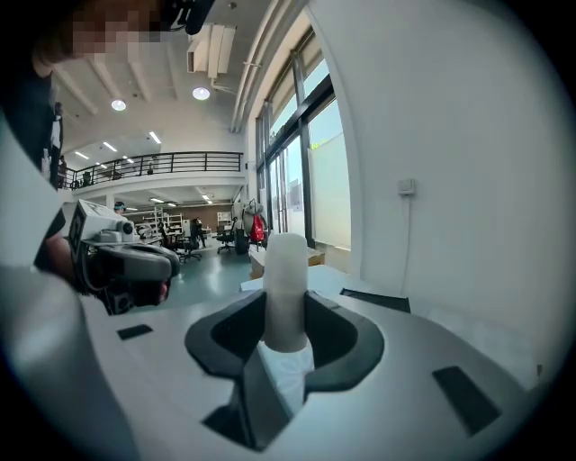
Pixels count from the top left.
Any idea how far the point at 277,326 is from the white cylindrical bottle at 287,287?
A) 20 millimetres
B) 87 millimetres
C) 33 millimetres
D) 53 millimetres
C) 33 millimetres
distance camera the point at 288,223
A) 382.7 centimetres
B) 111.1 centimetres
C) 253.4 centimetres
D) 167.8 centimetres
C) 253.4 centimetres
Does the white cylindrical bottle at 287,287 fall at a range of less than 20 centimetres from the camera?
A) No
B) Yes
B) Yes
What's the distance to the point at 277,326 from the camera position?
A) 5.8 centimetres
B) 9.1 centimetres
B) 9.1 centimetres
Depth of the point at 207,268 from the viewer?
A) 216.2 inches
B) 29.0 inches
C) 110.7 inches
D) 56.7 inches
C) 110.7 inches
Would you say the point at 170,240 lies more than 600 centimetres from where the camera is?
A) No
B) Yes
A) No
